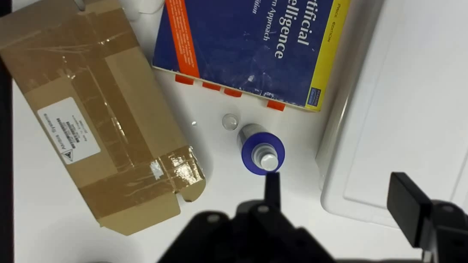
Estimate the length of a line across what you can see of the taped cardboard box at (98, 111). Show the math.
Real size: about 15.4 cm
Opposite edges: (47, 137), (157, 82)
Size in the image = sqrt((157 - 47)^2 + (137 - 82)^2) = 123 px
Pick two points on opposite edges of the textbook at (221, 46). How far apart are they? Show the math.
Real size: about 23.9 cm
Opposite edges: (156, 42), (334, 55)
Size in the image = sqrt((334 - 156)^2 + (55 - 42)^2) = 178 px
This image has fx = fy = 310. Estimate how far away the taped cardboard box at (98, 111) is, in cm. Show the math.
Distance from the camera = focal length * real size / size in the image = 310 * 15.4 / 123 = 38.8 cm
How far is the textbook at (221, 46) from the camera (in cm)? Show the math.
Distance from the camera = focal length * real size / size in the image = 310 * 23.9 / 178 = 41.6 cm
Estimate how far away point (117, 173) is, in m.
0.412
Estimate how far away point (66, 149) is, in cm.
40.0
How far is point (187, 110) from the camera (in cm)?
45.9
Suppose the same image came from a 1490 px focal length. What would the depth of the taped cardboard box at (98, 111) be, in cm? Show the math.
Distance from the camera = focal length * real size / size in the image = 1490 * 15.4 / 123 = 186.6 cm
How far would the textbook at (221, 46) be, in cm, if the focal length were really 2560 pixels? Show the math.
Distance from the camera = focal length * real size / size in the image = 2560 * 23.9 / 178 = 343.7 cm
